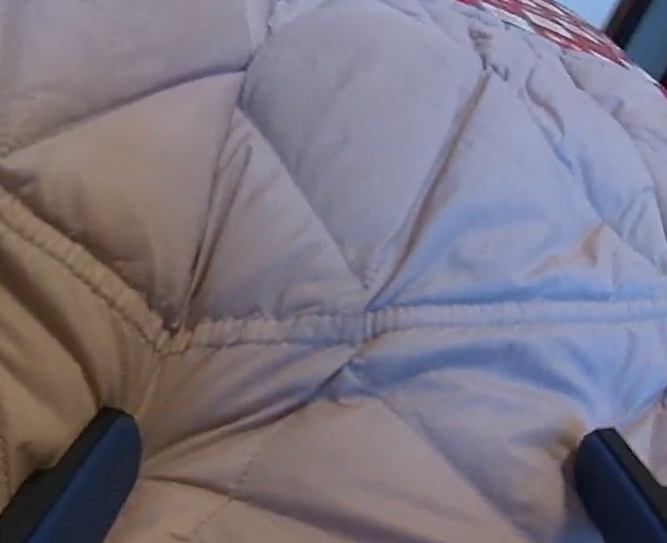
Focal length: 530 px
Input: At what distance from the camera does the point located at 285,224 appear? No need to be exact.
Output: Approx. 113 mm.
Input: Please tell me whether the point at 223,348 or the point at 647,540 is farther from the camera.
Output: The point at 223,348.
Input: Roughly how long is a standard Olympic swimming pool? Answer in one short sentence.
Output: An Olympic swimming pool is 50 metres long.
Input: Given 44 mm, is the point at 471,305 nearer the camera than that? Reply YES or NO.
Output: NO.
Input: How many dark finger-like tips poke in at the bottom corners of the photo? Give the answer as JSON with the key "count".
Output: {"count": 2}
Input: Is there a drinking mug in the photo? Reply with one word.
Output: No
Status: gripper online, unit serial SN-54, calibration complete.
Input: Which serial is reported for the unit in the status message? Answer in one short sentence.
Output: The unit's serial is SN-54.
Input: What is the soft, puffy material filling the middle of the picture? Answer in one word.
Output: Fabric
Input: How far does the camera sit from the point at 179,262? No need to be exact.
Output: Approx. 111 mm.
